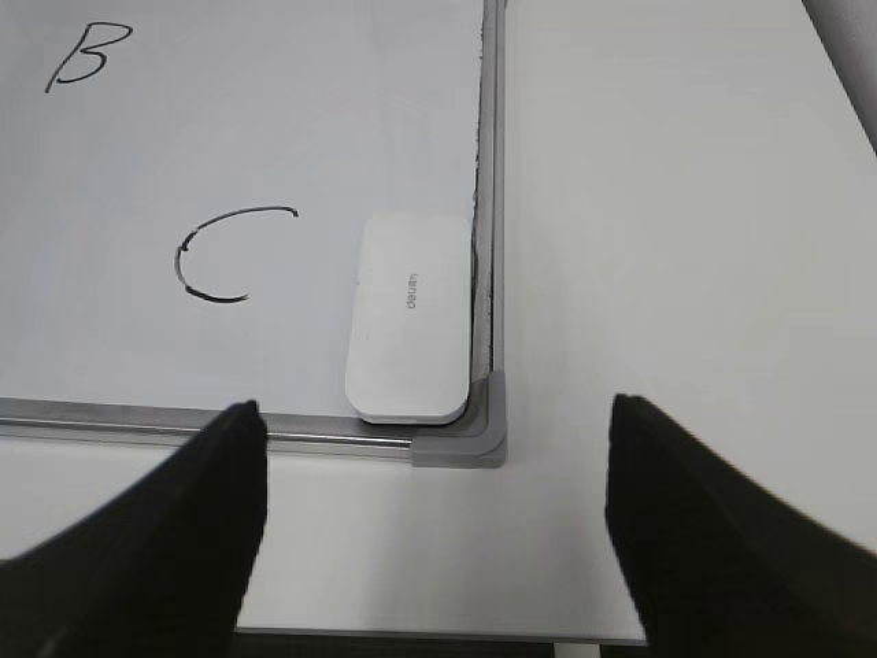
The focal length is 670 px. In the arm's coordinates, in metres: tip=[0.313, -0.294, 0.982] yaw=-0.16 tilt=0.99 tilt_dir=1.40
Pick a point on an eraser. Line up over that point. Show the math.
Eraser: at (407, 315)
Spot straight below the gripper: (422, 615)
Error right in the image ≈ -0.007 m
Error up in the image ≈ 0.143 m
Image right, in the arm's axes = (cos(yaw), sin(yaw)) = (cos(-0.16), sin(-0.16)) = (0.987, -0.159)
Image up, in the arm's axes = (-sin(yaw), cos(yaw)) = (0.159, 0.987)
Move = error right · image right + error up · image up = -0.007 · (0.987, -0.159) + 0.143 · (0.159, 0.987) = (0.016, 0.142) m
Goal = tip + move = (0.313, -0.294) + (0.016, 0.142) = (0.329, -0.152) m
Length of the move = √(0.016² + 0.142²) = 0.143 m
Already lined up (within 0.02 m)? 0.143 ≥ 0.02, so no
